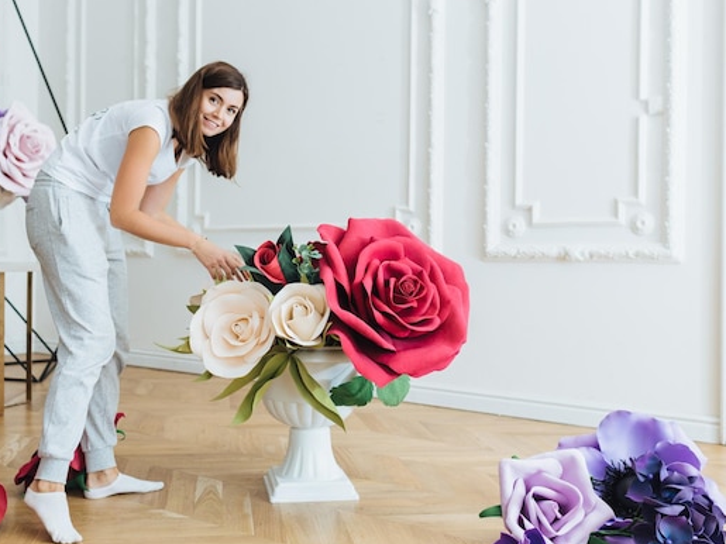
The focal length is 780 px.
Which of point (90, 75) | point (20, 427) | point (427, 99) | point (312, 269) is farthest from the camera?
point (90, 75)

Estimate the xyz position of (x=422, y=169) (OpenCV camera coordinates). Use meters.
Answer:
(0.23, -0.40, 3.06)

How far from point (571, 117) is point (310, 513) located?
1728 millimetres

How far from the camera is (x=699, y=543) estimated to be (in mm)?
1260

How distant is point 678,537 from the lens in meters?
1.28

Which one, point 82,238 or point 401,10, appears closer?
point 82,238

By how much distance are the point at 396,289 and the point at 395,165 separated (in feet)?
5.68

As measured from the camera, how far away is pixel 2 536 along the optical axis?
4.91ft

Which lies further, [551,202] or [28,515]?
[551,202]

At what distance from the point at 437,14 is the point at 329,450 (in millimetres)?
1874

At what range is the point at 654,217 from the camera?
2597 millimetres

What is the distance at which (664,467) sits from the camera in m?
1.27

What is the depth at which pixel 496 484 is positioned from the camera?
6.39 ft

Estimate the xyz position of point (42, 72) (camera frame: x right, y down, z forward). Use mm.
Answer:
(-1600, -998, 3833)

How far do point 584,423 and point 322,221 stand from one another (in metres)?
1.32

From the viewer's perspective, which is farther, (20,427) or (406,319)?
(20,427)

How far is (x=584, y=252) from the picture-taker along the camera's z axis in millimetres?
2697

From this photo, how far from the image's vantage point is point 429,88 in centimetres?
303

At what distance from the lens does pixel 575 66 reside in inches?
108

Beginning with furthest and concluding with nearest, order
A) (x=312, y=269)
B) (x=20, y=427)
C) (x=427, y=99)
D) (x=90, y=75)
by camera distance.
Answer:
(x=90, y=75) → (x=427, y=99) → (x=20, y=427) → (x=312, y=269)

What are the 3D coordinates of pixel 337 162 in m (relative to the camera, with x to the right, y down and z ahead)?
(-0.11, -0.46, 3.26)

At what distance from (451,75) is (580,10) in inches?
20.3

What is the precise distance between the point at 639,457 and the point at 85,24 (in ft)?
12.2
